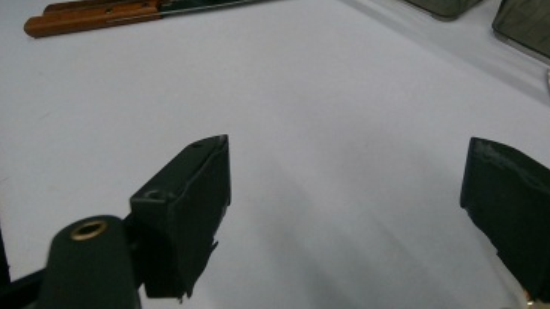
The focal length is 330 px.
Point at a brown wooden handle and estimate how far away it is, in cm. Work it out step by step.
Location: (79, 15)
Opposite edges: (26, 23), (161, 3)
Apparent span = sqrt((161 - 26)**2 + (23 - 3)**2) = 136 px
Physical span ~ 9.8 cm
Distance from the camera = focal length * physical span / apparent span = 330 * 9.8 / 136 = 23.8 cm
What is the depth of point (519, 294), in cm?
11.3
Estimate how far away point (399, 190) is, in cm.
14.2
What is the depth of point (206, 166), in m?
0.077
